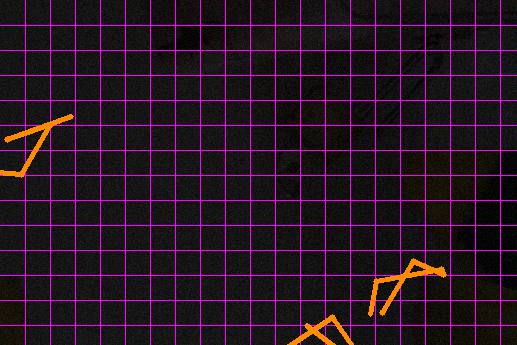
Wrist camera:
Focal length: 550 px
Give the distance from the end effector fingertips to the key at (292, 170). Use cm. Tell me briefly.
17.3 centimeters, roughly.
